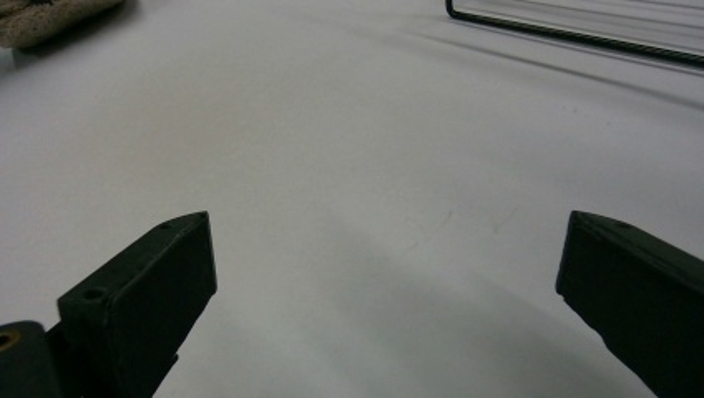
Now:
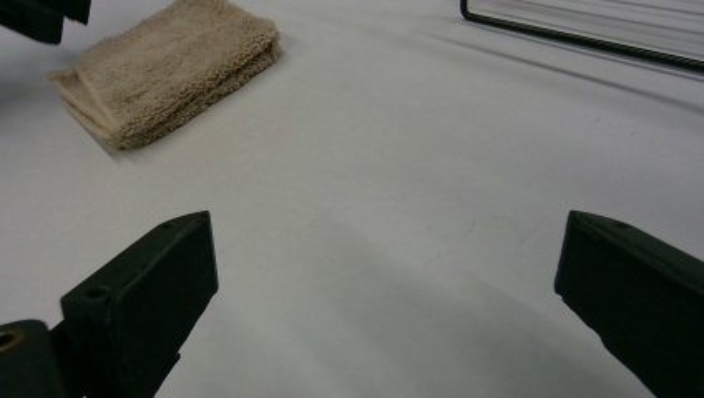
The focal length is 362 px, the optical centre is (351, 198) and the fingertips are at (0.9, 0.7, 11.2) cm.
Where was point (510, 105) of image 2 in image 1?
[493, 99]
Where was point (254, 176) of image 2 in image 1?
[243, 173]
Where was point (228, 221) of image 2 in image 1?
[218, 216]
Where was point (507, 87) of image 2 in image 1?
[490, 82]
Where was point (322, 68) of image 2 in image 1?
[309, 68]
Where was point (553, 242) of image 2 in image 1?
[532, 232]
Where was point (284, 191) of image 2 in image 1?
[271, 187]
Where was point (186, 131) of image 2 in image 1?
[177, 132]
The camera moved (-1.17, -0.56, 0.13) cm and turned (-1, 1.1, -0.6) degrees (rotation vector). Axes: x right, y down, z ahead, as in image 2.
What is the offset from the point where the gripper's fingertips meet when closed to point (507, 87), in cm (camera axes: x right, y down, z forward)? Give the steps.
In image 1: (490, 82)
Lens distortion: small
Without the rotation = (490, 82) rotated by (1, -1.1, 0.6) degrees = (484, 77)
Parallax in x = 484 - 507 = -23 px
Pixels from centre = 484 - 351 = 133 px
Depth = (focal length · move right - pixels from centre · move ahead) / parallax = (362 · (-1.17) - 133 · 0.13) / (-23) = (-423.54 - 17.29) / (-23) = -440.83 / (-23) = 19.2 cm
Right of the camera = (x - centre x) · depth / focal length = (507 - 351) · 19.2 / 362 = 8.3 cm
Down from the camera = (y - centre y) · depth / focal length = (87 - 198) · 19.2 / 362 = -5.9 cm
Offset = (right, down, depth) - fingertips = (8.3, -5.9, 19.2) - (0.9, 0.7, 11.2) = (7.4, -6.6, 8.0) cm
Between the fingers? no
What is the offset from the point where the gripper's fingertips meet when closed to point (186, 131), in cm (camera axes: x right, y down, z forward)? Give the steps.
In image 1: (177, 132)
Lens distortion: small
Without the rotation = (177, 132) rotated by (1, -1.1, 0.6) degrees = (168, 123)
Parallax in x = 168 - 186 = -18 px
Pixels from centre = 168 - 351 = -183 px
Depth = (focal length · move right - pixels from centre · move ahead) / parallax = (362 · (-1.17) - (-183) · 0.13) / (-18) = (-423.54 - (-23.79)) / (-18) = -399.75 / (-18) = 22.2 cm
Right of the camera = (x - centre x) · depth / focal length = (186 - 351) · 22.2 / 362 = -10.1 cm
Down from the camera = (y - centre y) · depth / focal length = (131 - 198) · 22.2 / 362 = -4.1 cm
Offset = (right, down, depth) - fingertips = (-10.1, -4.1, 22.2) - (0.9, 0.7, 11.2) = (-11.0, -4.8, 11.0) cm
Between the fingers? no
